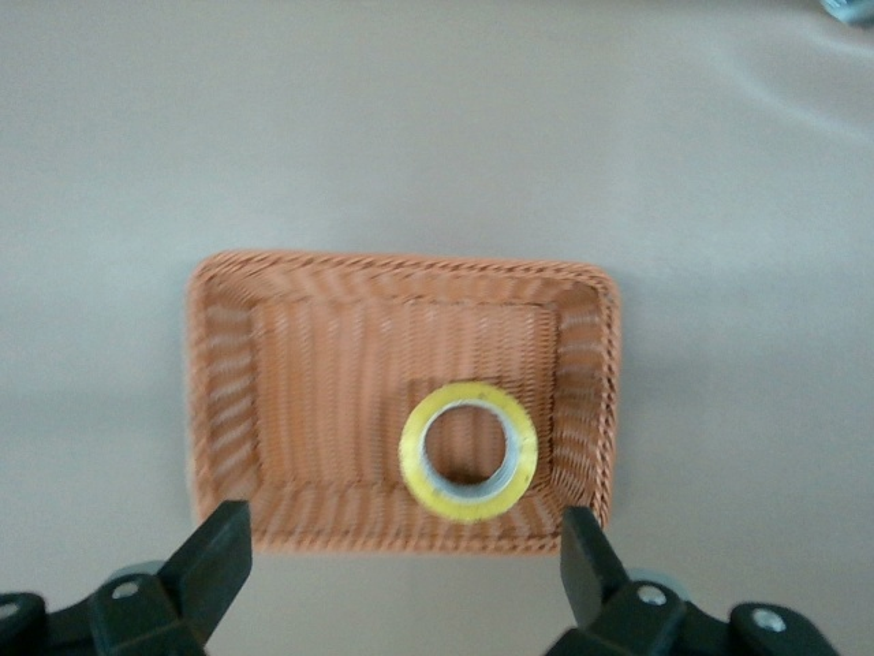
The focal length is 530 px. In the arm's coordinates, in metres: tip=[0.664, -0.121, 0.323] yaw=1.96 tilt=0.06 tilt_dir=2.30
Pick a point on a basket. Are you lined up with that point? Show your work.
Basket: pixel (226, 412)
Going straight down, the gripper lands at: (412, 378)
Error right in the image ≈ -0.157 m
Error up in the image ≈ -0.020 m
Image right, in the arm's axes = (cos(yaw), sin(yaw)) = (cos(1.96), sin(1.96)) = (-0.379, 0.925)
Image up, in the arm's axes = (-sin(yaw), cos(yaw)) = (-0.925, -0.379)
Move = error right * image right + error up * image up = -0.157 * (-0.379, 0.925) + (-0.020) * (-0.925, -0.379) = (0.078, -0.138) m
New position = tip + move = (0.664, -0.121) + (0.078, -0.138) = (0.742, -0.259) m
Distance to move = sqrt(0.078^2 + (-0.138)^2) = 0.159 m
Lined up (within 0.02 m)? 0.159 >= 0.02, so no
